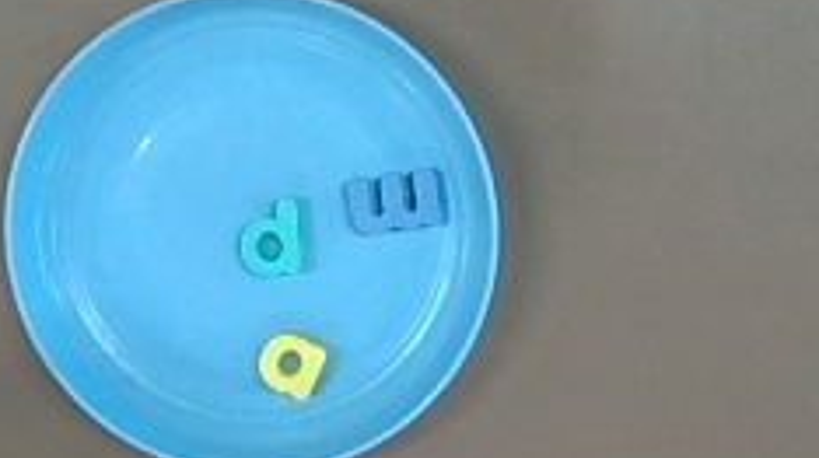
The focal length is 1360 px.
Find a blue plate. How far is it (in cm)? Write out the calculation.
Location: (85, 333)
Edge pixels: (5, 232), (502, 232)
Apparent size = 502 - 5 = 497 px
Real size ≈ 19.8 cm
Distance from the camera = focal length * real size / apparent size = 1360 * 19.8 / 497 = 54.2 cm
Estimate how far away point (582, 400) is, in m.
0.566
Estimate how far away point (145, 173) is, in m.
0.558
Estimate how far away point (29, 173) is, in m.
0.539
